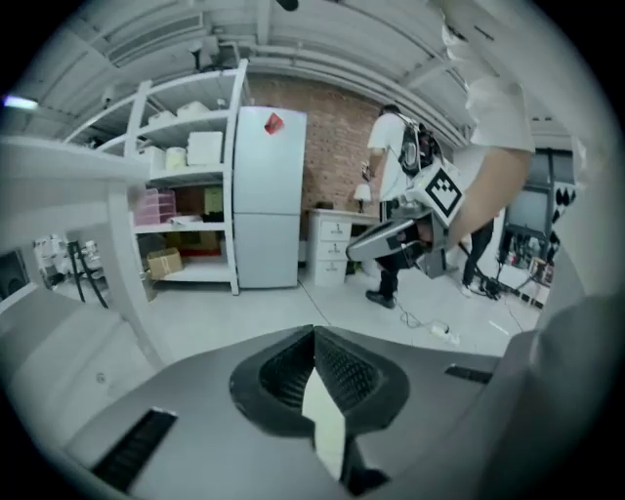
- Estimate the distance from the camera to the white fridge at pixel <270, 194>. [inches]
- 41.9 in.
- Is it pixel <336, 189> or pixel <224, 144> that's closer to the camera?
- Pixel <224, 144>.
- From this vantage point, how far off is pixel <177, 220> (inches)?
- 34.9 in.
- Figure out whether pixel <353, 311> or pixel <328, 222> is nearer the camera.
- Pixel <353, 311>.
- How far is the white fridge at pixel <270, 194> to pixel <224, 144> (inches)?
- 22.2 in.
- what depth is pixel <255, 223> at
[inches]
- 43.3 in.
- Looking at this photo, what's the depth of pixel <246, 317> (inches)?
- 37.5 in.
